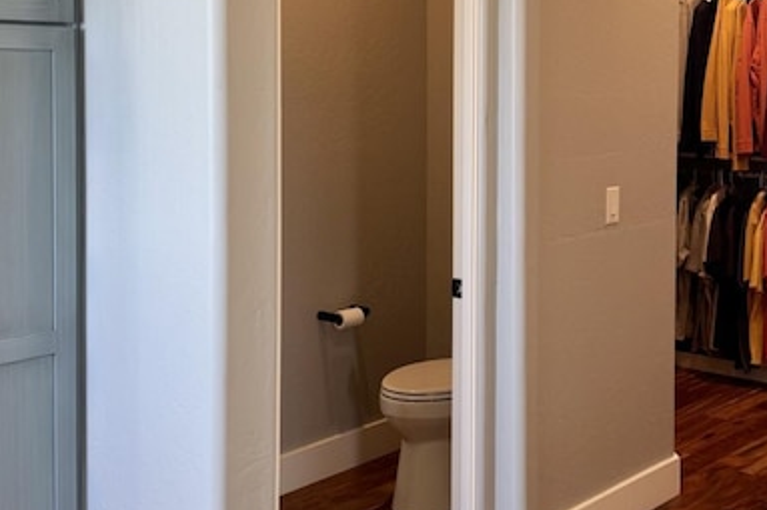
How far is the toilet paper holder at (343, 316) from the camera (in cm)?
434.0
